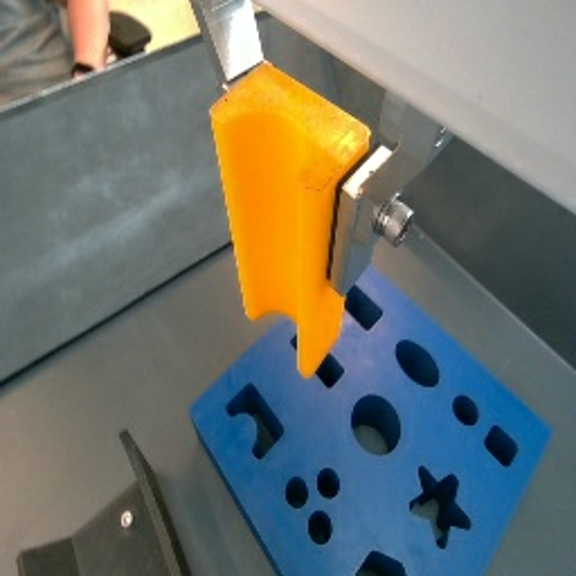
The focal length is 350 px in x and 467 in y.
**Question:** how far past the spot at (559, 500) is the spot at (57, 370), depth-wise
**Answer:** 81 mm.

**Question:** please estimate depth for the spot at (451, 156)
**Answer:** 440 mm.

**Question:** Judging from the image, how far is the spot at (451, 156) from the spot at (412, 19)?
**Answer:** 423 mm.

